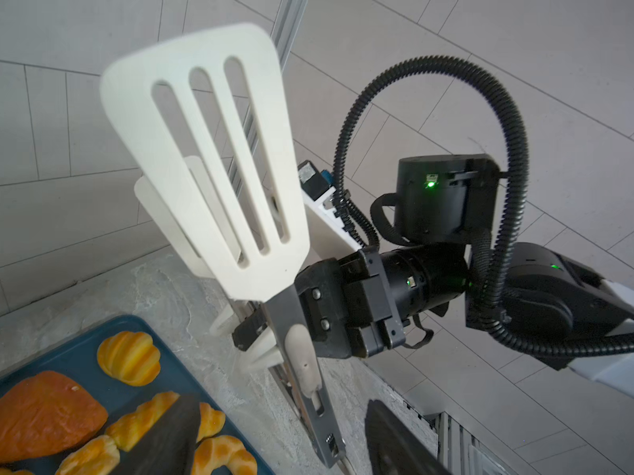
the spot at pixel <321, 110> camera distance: 56.8 centimetres
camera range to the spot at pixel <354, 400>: 55.0 centimetres
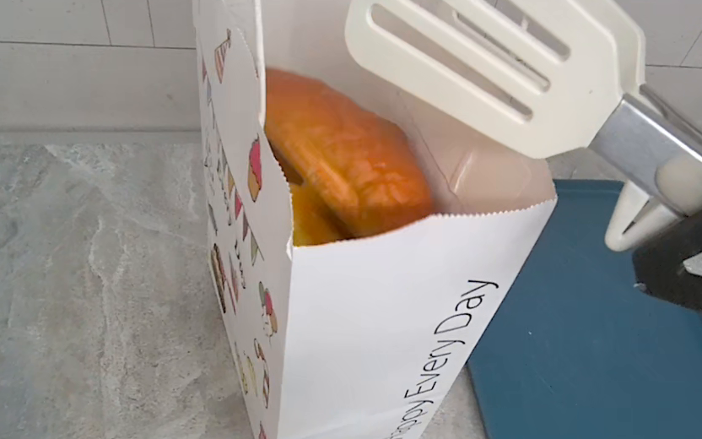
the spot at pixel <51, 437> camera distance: 40.4 centimetres
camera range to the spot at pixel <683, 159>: 17.1 centimetres
